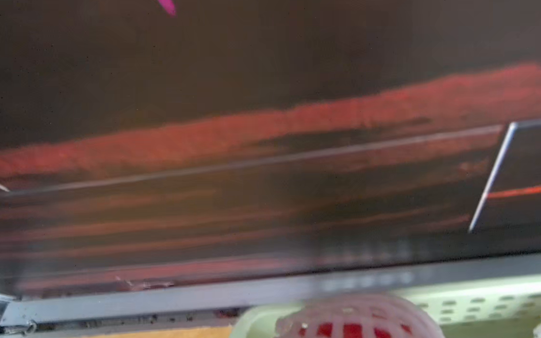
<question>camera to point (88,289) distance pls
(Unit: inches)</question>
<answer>Point (88,289) sits about 13 in away.</answer>
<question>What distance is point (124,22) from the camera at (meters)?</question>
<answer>Approximately 0.09 m.</answer>
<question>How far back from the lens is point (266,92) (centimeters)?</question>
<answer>Approximately 10 cm.</answer>
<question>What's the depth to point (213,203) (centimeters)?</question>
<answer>I'd say 17 cm.</answer>
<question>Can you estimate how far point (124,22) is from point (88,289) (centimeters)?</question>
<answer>It comes to 30 cm.</answer>
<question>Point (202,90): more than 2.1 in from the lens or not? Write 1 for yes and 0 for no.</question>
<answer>1</answer>
